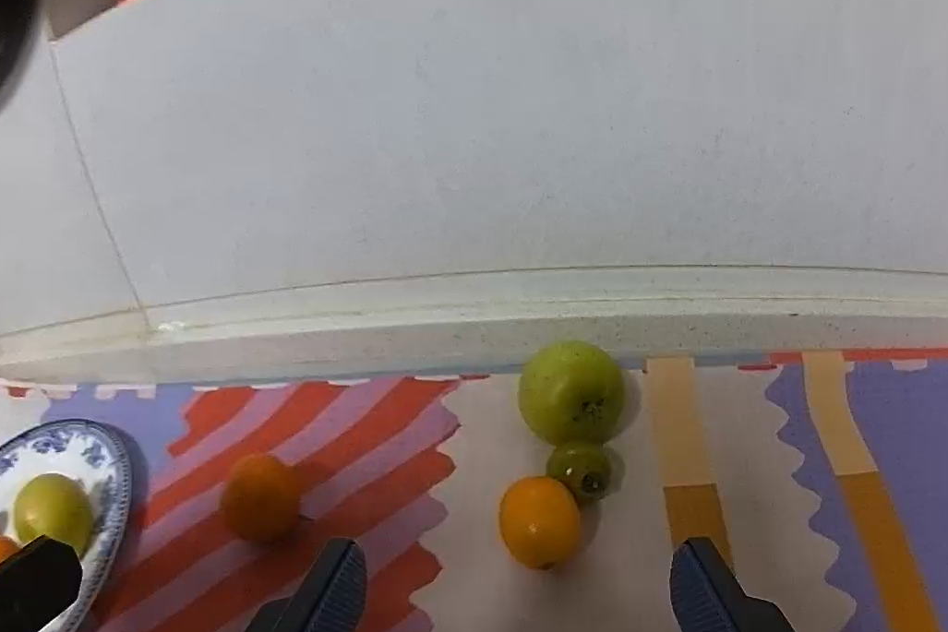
How wide does the hand have to open to take the small orange at pixel (538,517)?
A: 1.2 in
B: 5.3 in
C: 2.6 in
A: 1.2 in
Calculate the distance from the blue-patterned white plate at pixel (82,450) to the small green fruit at pixel (580,463).
A: 7.0 in
B: 12.2 in
C: 21.2 in
D: 37.0 in
B: 12.2 in
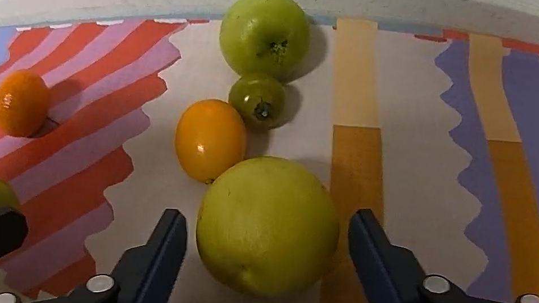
How wide does the hand have to open to take the green fruit at pixel (267,222)?
A: 3.8 in
B: 1.8 in
B: 1.8 in
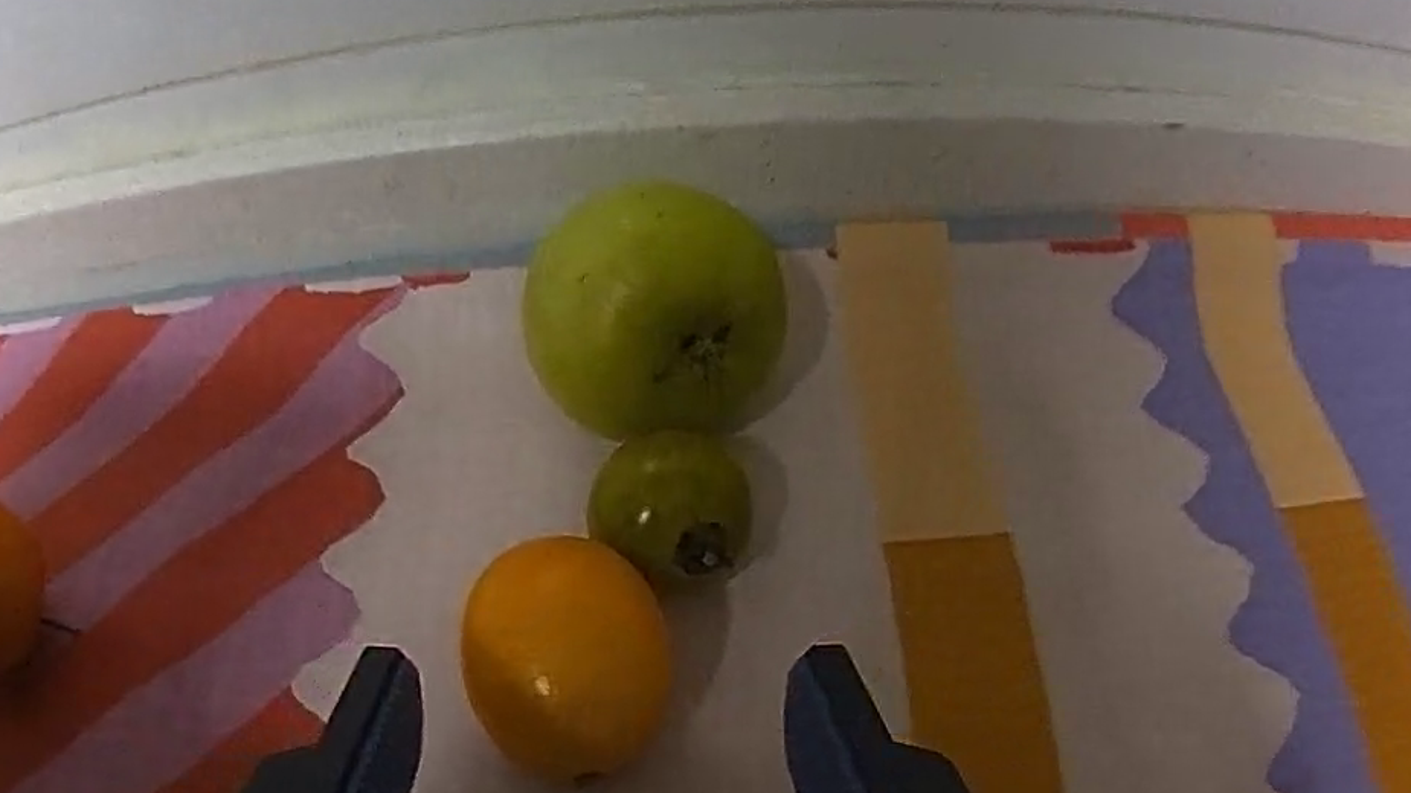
How wide does the hand have to open to take the small green fruit at pixel (668,499)?
1.0 in.
